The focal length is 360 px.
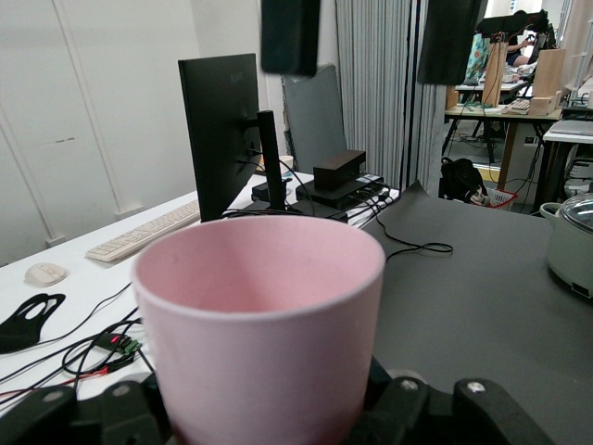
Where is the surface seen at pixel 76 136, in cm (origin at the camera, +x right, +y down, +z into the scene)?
(-122.1, -49.1, 194.8)

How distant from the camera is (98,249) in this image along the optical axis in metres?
0.98

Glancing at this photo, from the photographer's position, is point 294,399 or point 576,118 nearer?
point 294,399

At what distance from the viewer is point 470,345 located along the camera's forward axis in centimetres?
59.2

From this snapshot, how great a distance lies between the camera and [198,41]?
2.37 meters

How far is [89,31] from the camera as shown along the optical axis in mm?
1869

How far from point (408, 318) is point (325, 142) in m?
1.92

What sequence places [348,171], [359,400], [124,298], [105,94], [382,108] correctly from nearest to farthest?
[359,400] < [124,298] < [348,171] < [105,94] < [382,108]

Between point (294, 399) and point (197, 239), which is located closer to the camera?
point (294, 399)

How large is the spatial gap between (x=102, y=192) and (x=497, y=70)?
2626mm

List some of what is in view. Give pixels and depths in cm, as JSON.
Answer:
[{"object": "cup", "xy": [263, 315], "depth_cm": 7.3}]

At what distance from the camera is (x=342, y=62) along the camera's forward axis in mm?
2418

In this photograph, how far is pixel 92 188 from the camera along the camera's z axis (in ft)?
6.81

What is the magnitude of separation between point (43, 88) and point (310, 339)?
2.24 meters

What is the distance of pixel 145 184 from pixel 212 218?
5.820 feet

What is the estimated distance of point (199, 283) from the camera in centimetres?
12.0

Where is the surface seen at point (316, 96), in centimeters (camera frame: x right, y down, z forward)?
(10.9, -84.0, 232.5)

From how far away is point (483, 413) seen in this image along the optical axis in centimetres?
9.2
